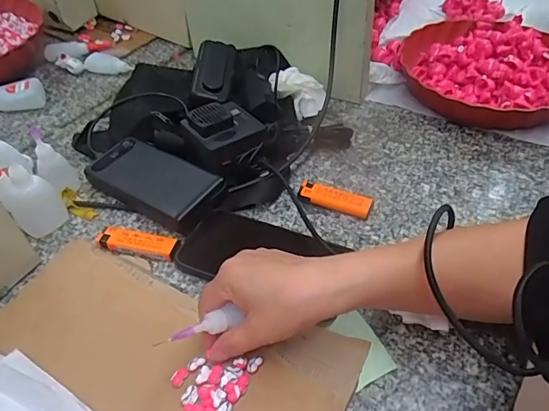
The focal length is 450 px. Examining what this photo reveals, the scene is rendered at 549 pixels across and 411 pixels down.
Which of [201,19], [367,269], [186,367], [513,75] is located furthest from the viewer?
[201,19]

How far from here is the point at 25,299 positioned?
0.43 meters

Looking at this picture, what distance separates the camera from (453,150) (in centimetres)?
54.4

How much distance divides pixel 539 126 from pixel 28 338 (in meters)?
0.61

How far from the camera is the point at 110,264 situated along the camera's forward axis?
44.8 centimetres

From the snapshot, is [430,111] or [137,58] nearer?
[430,111]

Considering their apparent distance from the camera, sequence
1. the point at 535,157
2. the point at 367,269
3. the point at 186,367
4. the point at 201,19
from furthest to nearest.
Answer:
the point at 201,19 → the point at 535,157 → the point at 186,367 → the point at 367,269

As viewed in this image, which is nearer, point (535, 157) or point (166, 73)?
point (535, 157)

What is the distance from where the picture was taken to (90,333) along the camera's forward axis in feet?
1.30

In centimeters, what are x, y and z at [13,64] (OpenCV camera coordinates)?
(-37.0, -20.1, 67.2)

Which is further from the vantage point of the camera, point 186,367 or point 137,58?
point 137,58

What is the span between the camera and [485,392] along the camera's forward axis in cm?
33.7

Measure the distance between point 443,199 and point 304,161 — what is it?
16.7 cm

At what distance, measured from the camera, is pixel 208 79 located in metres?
0.56

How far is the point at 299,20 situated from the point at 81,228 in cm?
37.1

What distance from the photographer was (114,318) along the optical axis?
405 mm

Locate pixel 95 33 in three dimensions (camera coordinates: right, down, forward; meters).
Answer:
(-0.311, -0.299, 0.811)

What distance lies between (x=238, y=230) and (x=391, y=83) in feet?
1.11

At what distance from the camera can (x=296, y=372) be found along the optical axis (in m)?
0.36

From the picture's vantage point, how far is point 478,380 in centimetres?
34.3

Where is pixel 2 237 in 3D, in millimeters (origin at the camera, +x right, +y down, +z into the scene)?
(-237, 28, 413)

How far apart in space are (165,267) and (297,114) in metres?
0.27

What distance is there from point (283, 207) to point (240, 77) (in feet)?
0.69
